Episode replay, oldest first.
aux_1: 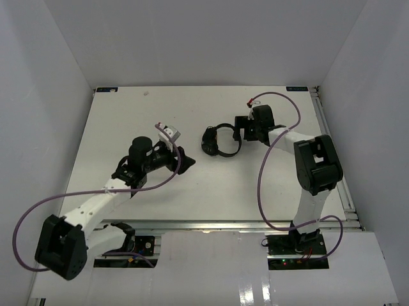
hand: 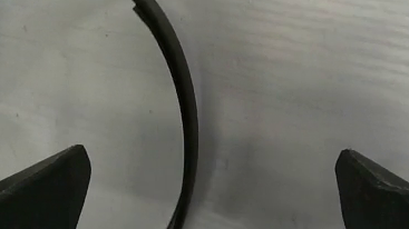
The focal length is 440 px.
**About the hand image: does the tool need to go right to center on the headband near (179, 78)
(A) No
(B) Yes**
(A) No

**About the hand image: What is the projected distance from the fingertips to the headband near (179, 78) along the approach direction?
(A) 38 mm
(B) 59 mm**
(A) 38 mm

